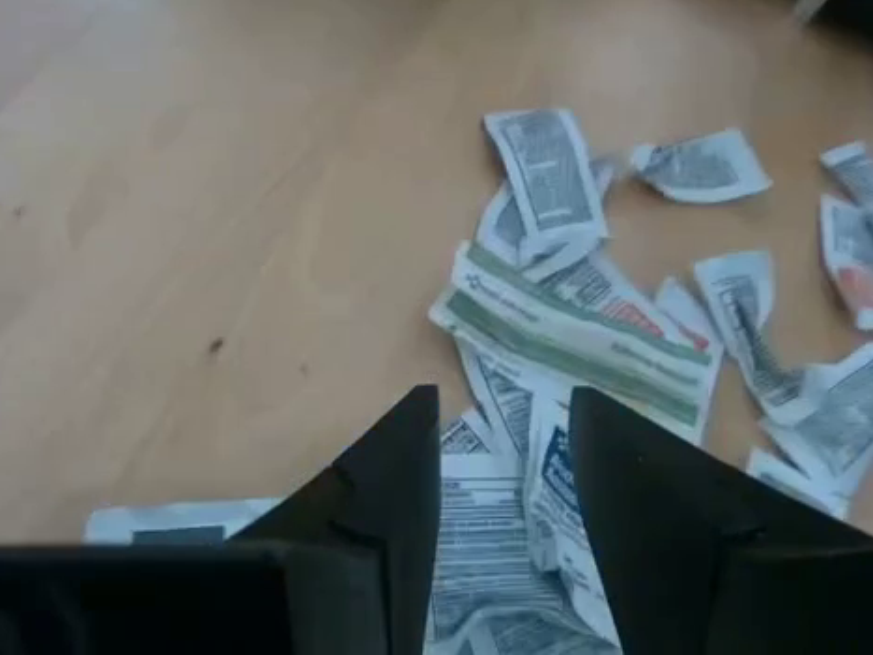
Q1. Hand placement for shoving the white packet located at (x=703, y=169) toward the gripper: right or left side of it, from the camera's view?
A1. right

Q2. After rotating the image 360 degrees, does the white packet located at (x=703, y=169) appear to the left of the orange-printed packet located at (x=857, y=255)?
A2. yes

